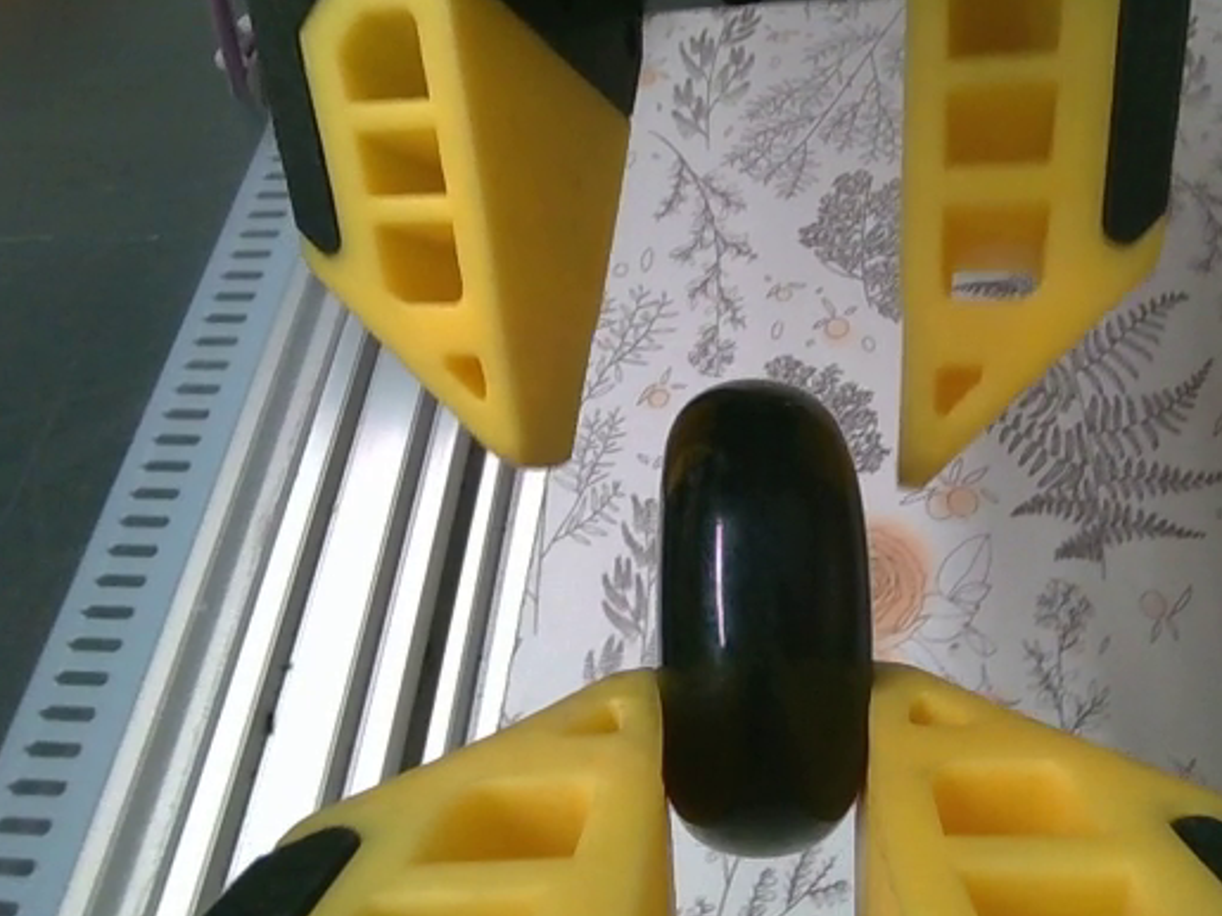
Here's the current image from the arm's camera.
Do you know how wide the black disc is? Measure in millimetres. A rough figure will do. Answer: 20 mm
Estimate the physical length of the black disc from the picture. Measure in millimetres. A rough figure will do. Answer: 45 mm
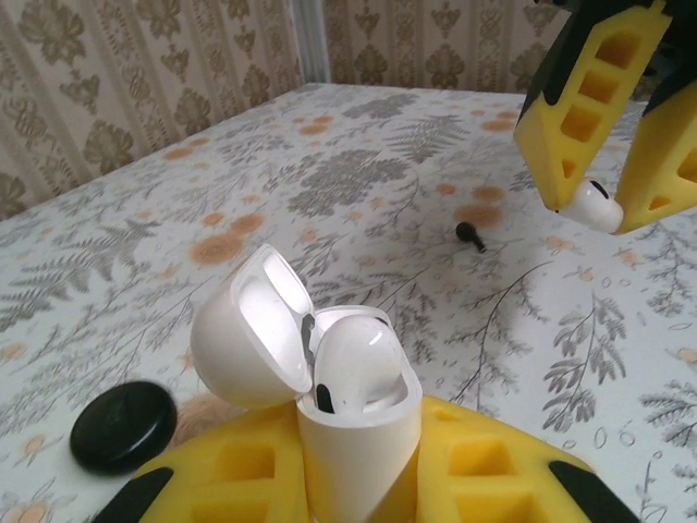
Do you know how wide the white earbud is? Measure in millimetres. A rough figure will do. Answer: 13 mm
Estimate the physical length of the white earbud from the picture. Measure in millimetres. A rough figure will do. Answer: 20 mm
